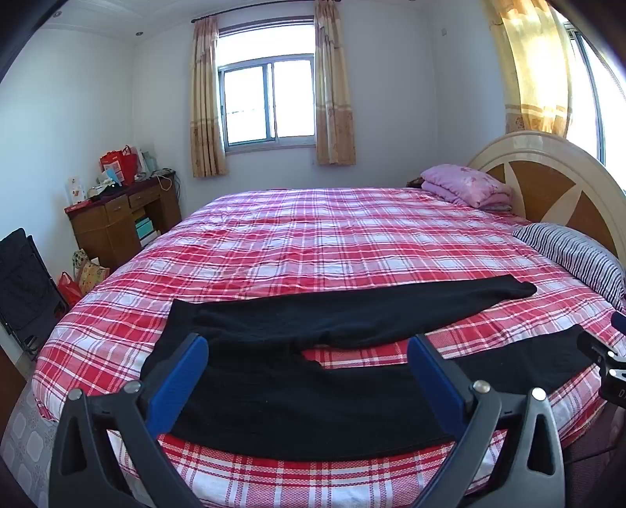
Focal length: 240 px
camera range to the point at [345, 377]:
0.300 m
the red plaid bed at pixel [332, 233] distance to camera:
0.787 m
the point at [469, 280]/the wooden desk at pixel [118, 219] closer to camera:
the point at [469, 280]
distance from the wooden desk at pixel [118, 219] to the point at [469, 280]:
2.117 m
which nearer the point at [489, 243] vs the point at [238, 174]:
the point at [489, 243]
est. distance the red plaid bed at pixel [332, 233] to the point at [315, 133]:
1.653 m
more distant: the point at [136, 115] or the point at [392, 407]:
the point at [136, 115]
measured distance the point at [238, 174] to the point at [345, 377]:
2.350 m
